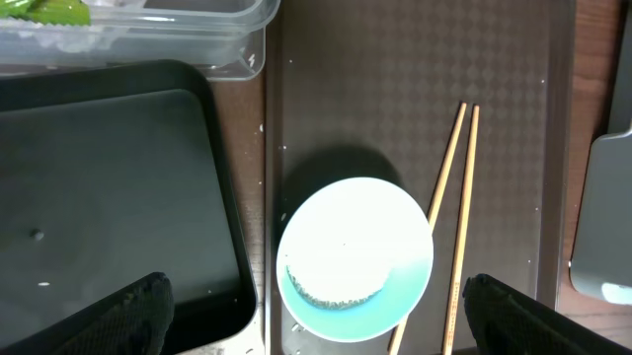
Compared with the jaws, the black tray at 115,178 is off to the left.
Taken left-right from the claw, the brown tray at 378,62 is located 2.1 inches right.
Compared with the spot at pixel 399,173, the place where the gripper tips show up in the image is lower.
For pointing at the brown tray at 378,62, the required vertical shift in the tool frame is up.
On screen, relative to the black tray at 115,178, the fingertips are lower.
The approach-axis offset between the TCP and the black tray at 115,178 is 5.2 inches.
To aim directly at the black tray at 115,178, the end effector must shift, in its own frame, down.
